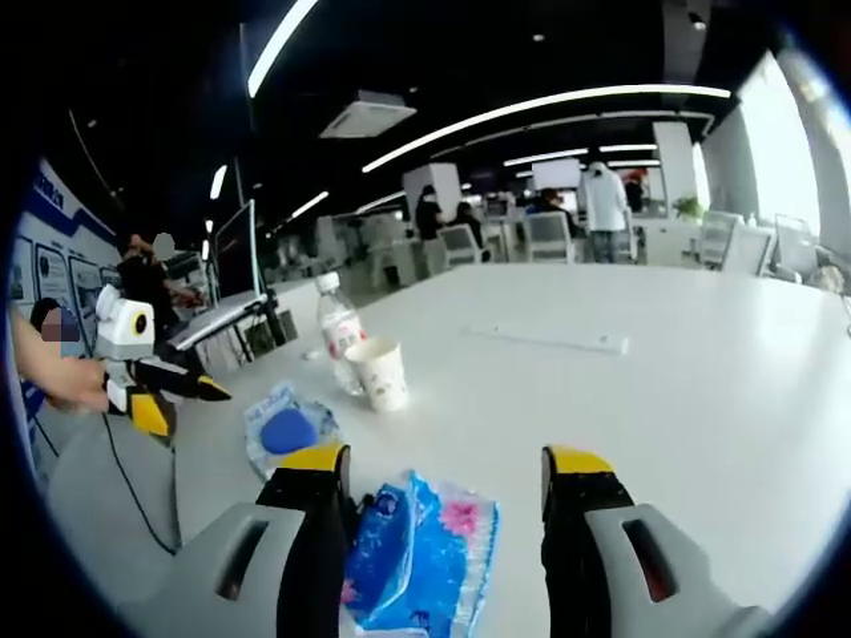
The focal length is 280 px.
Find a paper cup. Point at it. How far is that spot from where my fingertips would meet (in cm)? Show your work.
Where the fingertips would meet: at (465, 439), depth: about 12.8 cm
Paper cup: at (388, 388), depth: about 33.0 cm
Ahead = object depth - fingertip depth = 33.0 - 12.8 = 20.2 cm
Right of the fingertips: about -7.5 cm
Down from the fingertips: about 2.2 cm
Straight-line distance = sqrt(ahead^2 + right^2 + down^2) = sqrt(20.2^2 + (-7.5)^2 + 2.2^2) = 21.7 cm
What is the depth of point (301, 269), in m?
4.58
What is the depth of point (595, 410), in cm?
26.2
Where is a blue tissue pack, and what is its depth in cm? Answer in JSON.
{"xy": [418, 564], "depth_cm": 13.5}
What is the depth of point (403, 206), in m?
5.32
